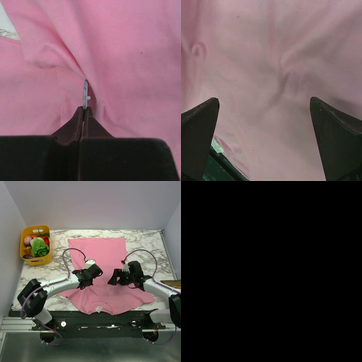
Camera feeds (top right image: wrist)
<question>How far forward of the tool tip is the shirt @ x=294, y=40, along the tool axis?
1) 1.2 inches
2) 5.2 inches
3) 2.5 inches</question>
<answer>3</answer>
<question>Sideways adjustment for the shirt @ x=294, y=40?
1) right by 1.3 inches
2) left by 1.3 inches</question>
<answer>1</answer>
